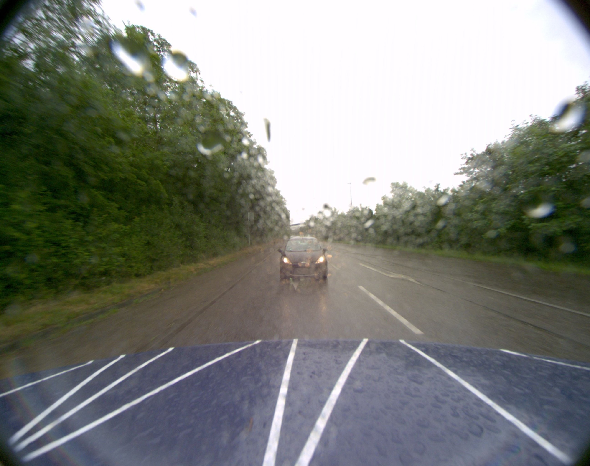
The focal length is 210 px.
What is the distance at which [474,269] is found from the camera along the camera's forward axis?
886 cm

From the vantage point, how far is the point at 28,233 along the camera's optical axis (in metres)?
3.94

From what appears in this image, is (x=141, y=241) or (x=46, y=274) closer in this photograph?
(x=46, y=274)

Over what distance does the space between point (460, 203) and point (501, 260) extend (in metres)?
7.52

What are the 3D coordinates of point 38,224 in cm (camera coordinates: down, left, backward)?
(-22, 553, -444)

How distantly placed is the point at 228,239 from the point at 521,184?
17126 mm

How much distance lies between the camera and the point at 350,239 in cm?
3468

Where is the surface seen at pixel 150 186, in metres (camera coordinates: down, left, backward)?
(-2.07, 6.26, -8.87)

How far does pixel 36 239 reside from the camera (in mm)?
4258

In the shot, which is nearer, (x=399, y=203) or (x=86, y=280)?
(x=86, y=280)

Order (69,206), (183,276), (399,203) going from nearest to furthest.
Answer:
(69,206) → (183,276) → (399,203)

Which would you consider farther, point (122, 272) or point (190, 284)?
point (190, 284)

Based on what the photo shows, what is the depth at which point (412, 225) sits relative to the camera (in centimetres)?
1894

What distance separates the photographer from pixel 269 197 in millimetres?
26183

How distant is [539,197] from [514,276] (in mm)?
3804

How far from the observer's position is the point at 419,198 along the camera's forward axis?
21.1 m

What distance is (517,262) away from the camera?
9935mm

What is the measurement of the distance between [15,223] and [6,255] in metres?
0.61

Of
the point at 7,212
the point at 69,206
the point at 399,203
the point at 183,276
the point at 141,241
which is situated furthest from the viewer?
the point at 399,203

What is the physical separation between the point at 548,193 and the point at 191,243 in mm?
15442

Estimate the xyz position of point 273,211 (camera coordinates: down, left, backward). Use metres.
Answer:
(-4.62, 4.31, -39.92)

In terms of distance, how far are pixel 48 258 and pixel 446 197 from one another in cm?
2319

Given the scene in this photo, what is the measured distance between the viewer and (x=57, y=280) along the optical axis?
15.5 ft
